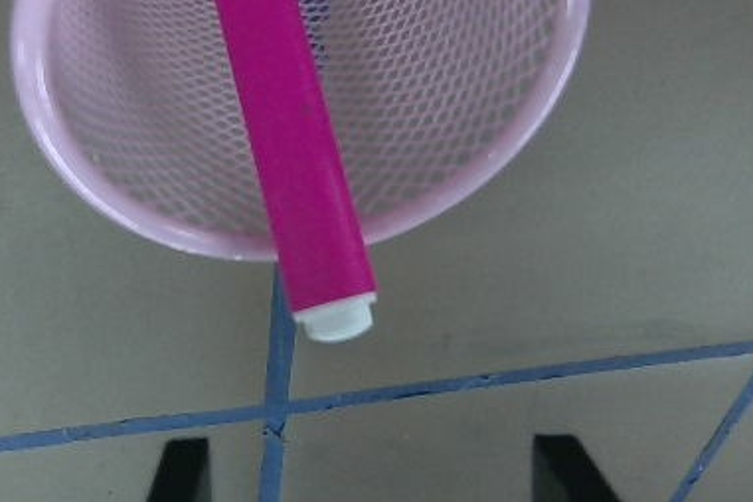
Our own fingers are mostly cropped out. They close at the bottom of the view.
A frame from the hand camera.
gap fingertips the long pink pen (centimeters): 6.8
